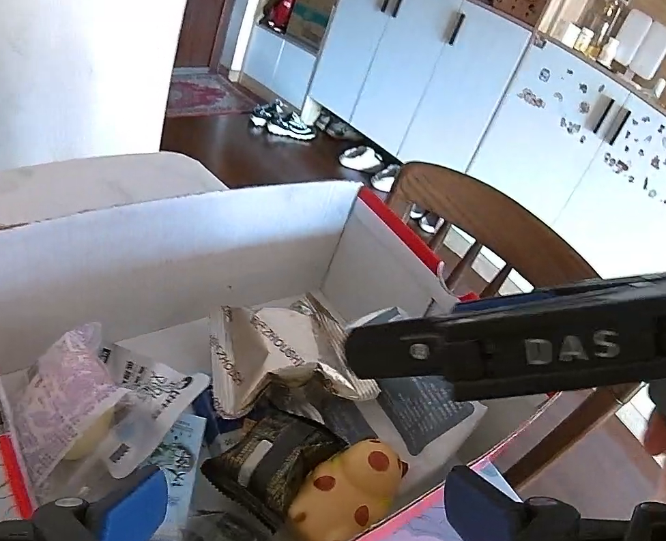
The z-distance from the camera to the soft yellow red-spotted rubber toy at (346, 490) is 24.3 cm.
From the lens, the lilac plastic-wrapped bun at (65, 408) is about 20.9 cm away.
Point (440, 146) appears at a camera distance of 206.2 cm.
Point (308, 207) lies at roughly 35.0 cm from the camera.
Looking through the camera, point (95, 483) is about 21.3 cm away.
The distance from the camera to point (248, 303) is 37.5 cm.
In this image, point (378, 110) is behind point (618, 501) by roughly 91.1 cm.
